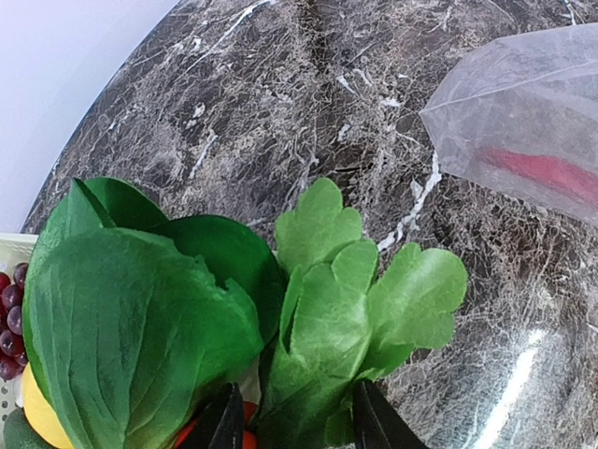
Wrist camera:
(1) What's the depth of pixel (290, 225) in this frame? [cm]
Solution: 11.4 cm
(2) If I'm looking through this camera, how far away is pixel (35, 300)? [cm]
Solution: 8.2 cm
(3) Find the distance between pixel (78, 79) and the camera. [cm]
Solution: 31.2 cm
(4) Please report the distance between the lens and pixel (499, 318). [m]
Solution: 0.165 m
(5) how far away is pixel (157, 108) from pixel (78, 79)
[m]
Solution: 0.154 m
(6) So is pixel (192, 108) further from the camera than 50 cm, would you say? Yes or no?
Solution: No
